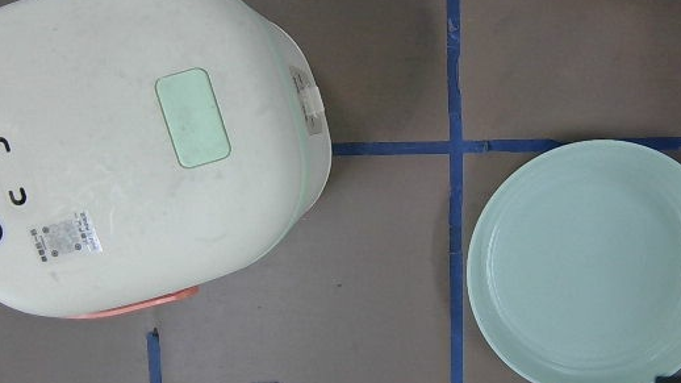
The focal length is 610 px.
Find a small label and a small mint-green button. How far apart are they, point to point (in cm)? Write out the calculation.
Small label: at (71, 236), depth ~ 30.0 cm
Small mint-green button: at (186, 92), depth ~ 29.3 cm
Difference across the image ~ 9.2 cm
Depth difference = 30.0 - 29.3 = 0.7 cm
Total distance = sqrt(difference across the image**2 + depth difference**2) = sqrt(9.2**2 + 0.7**2) = 9.2 cm
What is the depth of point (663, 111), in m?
0.48
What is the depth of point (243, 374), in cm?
50.4
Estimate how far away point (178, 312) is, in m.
0.50
